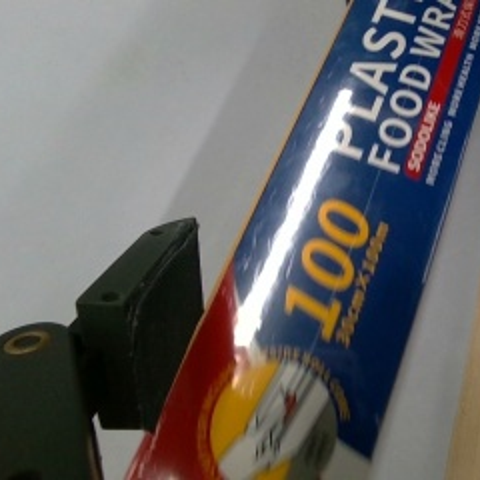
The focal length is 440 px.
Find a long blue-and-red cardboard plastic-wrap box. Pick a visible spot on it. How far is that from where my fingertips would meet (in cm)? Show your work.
Where the fingertips would meet: at (344, 248), depth ≈ 11.2 cm
Long blue-and-red cardboard plastic-wrap box: at (279, 403), depth ≈ 10.6 cm
Ahead = object depth - fingertip depth = 10.6 - 11.2 = -0.6 cm
Right of the fingertips ≈ -1.7 cm
Down from the fingertips ≈ 3.8 cm
Straight-line distance = √(ahead² + right² + down²) = √((-0.6)² + (-1.7)² + 3.8²) = 4.2 cm
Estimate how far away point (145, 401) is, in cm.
7.2
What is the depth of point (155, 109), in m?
0.226
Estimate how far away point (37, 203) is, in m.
0.203
